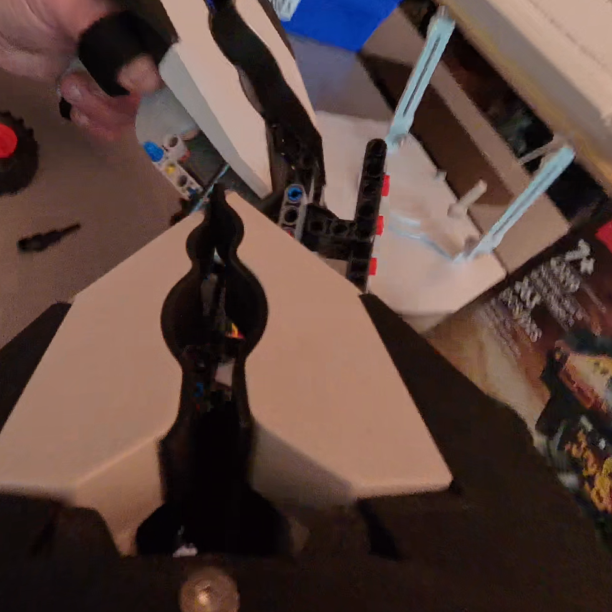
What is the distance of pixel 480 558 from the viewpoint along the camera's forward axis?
2.55 inches

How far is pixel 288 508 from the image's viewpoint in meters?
0.08

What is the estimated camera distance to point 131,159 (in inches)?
13.22

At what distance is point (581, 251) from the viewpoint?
9.67 inches

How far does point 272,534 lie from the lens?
21.0 cm

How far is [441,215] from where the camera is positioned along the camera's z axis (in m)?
0.49

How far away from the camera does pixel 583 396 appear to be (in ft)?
0.84

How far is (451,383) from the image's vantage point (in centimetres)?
8.6

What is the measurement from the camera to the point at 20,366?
74 millimetres
